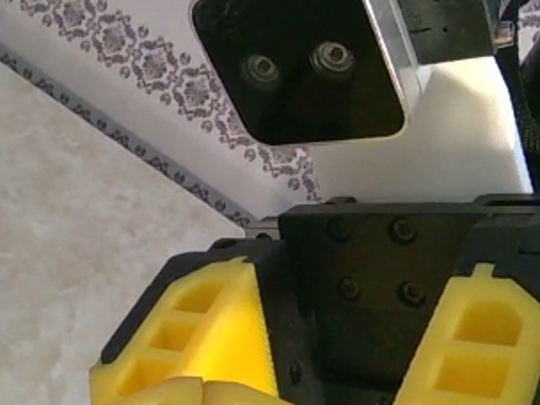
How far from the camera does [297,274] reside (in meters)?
0.18

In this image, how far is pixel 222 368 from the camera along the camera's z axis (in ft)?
0.48

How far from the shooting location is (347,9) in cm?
13.5

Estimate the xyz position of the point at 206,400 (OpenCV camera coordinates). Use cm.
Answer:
(-0.8, 2.4, 8.5)

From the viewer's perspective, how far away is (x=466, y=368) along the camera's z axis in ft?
0.39

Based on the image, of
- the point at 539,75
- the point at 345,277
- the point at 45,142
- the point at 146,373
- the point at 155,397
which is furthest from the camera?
the point at 45,142

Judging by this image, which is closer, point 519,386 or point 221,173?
point 519,386

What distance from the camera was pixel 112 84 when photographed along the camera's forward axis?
824mm

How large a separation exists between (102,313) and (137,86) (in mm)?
337

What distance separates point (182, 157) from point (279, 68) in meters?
0.69

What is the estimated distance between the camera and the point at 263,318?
0.16m

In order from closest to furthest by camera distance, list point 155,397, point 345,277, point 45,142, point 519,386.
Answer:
point 155,397 < point 519,386 < point 345,277 < point 45,142

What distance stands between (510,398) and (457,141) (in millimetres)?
72

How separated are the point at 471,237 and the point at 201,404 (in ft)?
0.25

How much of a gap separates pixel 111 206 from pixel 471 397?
0.60 metres

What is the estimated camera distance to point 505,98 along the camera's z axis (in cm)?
15.6

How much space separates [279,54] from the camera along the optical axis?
14.8 cm

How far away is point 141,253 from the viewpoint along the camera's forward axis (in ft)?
2.13

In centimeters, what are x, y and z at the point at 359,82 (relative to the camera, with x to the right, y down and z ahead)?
(1.8, -2.5, 14.6)

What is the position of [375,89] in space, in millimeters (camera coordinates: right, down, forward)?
(21, -23, 145)

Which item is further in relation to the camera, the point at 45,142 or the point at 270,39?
the point at 45,142

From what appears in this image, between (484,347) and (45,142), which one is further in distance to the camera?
(45,142)

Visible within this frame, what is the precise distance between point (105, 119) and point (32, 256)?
30.6 cm
